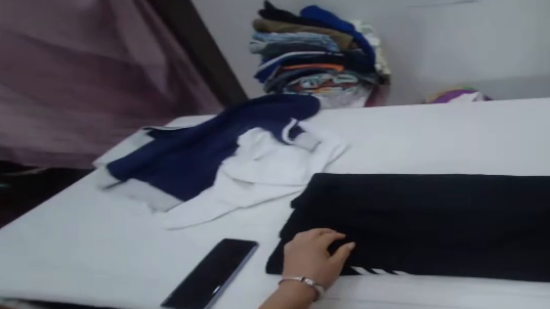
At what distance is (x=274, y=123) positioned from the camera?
0.852 meters

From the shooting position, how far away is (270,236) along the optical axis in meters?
0.568

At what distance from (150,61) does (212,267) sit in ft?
5.338

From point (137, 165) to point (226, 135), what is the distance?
9.65 inches

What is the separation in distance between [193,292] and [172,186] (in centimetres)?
35.6

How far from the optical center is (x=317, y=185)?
646 mm

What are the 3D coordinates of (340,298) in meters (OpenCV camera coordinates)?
(0.078, 0.258, 0.398)

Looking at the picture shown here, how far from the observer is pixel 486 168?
0.519m

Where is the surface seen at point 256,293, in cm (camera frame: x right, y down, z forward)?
(-3.2, 26.7, 46.7)

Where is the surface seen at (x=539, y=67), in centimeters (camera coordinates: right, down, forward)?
(106.9, -51.4, 115.3)

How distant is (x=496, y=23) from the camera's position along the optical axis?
1171 mm

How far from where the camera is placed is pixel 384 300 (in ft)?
1.197

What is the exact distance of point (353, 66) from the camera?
1241 millimetres

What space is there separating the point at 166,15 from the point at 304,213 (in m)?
1.933

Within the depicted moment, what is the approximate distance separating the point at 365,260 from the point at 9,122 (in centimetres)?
148.7

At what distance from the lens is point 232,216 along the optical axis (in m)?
0.672

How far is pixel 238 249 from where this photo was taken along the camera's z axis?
57.2 cm
